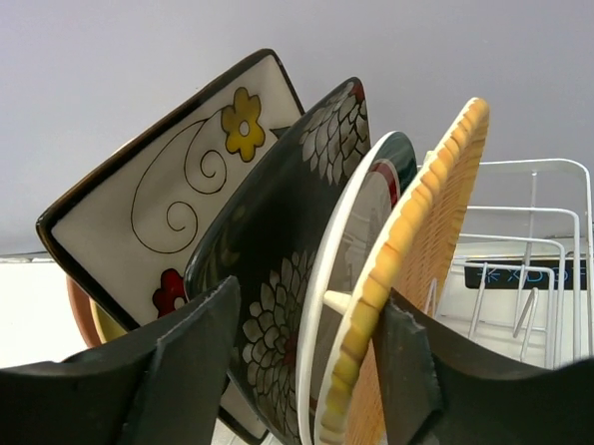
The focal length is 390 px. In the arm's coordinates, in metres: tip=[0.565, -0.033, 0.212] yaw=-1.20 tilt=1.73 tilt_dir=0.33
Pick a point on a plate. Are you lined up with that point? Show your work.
Plate: pixel (263, 239)
Going straight down, the gripper lands at: (312, 309)
Gap right in the image ≈ -0.031 m
Gap up in the image ≈ 0.059 m
Image right, in the arm's axes = (cos(yaw), sin(yaw)) = (cos(-1.20), sin(-1.20)) = (0.362, -0.932)
Image up, in the arm's axes = (-sin(yaw), cos(yaw)) = (0.932, 0.362)
Move = gap right · image right + gap up · image up = -0.031 · (0.362, -0.932) + 0.059 · (0.932, 0.362) = (0.044, 0.050) m
New position = tip + move = (0.565, -0.033) + (0.044, 0.050) = (0.609, 0.017) m
Length of the move = √(0.044² + 0.050²) = 0.067 m
Lined up (within 0.02 m)? 0.067 ≥ 0.02, so no
